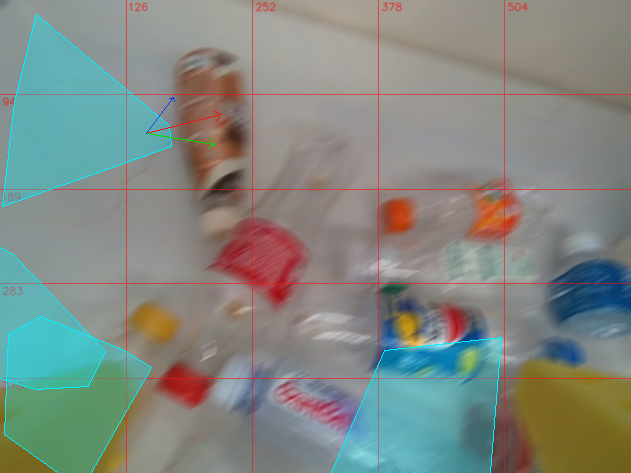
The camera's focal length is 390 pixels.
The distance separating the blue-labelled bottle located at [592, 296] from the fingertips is 32.1 centimetres.
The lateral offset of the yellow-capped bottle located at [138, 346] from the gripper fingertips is 11.7 centimetres left.
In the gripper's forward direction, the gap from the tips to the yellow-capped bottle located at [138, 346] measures 12.3 centimetres.
